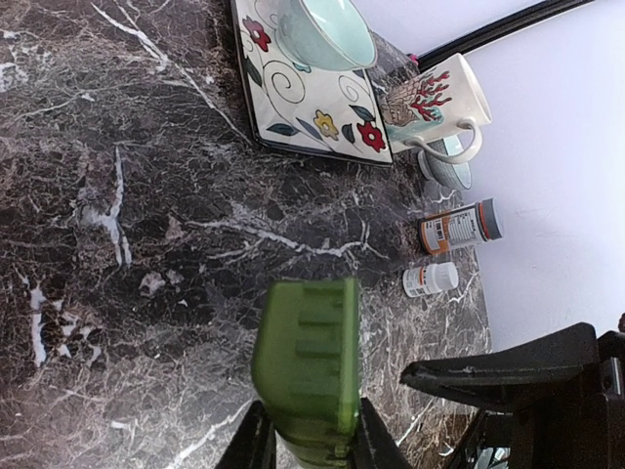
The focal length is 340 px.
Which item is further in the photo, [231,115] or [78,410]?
[231,115]

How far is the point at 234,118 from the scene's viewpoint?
247mm

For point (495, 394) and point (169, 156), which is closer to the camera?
point (495, 394)

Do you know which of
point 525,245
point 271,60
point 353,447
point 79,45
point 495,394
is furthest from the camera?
point 525,245

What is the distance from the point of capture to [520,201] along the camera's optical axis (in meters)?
0.602

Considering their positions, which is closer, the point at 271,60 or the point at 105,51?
the point at 105,51

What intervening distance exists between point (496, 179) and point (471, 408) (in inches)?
18.29

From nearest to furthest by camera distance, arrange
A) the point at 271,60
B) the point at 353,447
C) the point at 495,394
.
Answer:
the point at 353,447
the point at 495,394
the point at 271,60

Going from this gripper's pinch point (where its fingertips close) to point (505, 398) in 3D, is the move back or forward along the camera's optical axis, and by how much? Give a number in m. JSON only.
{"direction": "forward", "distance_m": 0.033}

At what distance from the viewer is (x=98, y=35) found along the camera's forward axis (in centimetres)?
17.2

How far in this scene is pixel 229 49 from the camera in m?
0.259

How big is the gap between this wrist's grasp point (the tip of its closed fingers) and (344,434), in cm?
3.1

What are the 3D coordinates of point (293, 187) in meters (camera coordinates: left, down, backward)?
(0.009, -0.040, -0.277)

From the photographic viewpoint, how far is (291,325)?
77 mm

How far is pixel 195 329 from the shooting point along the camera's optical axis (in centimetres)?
18.8

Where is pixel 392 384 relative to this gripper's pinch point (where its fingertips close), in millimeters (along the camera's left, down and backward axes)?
(-88, 99, -222)

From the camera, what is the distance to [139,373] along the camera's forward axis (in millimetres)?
156

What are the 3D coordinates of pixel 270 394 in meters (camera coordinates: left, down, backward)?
(0.007, 0.034, -0.066)

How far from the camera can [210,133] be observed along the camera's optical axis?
0.227 meters

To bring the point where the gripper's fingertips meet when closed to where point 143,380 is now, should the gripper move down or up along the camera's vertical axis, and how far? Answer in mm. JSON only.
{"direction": "down", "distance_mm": 25}

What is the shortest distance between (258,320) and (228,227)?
0.066m

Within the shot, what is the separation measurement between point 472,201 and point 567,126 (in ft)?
0.906

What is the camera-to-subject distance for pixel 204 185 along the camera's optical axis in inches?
8.47

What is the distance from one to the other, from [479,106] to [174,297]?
34.3cm

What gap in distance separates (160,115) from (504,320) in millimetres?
740

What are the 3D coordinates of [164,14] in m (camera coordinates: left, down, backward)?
(0.113, -0.180, -0.215)

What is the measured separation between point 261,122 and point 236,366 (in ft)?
0.572
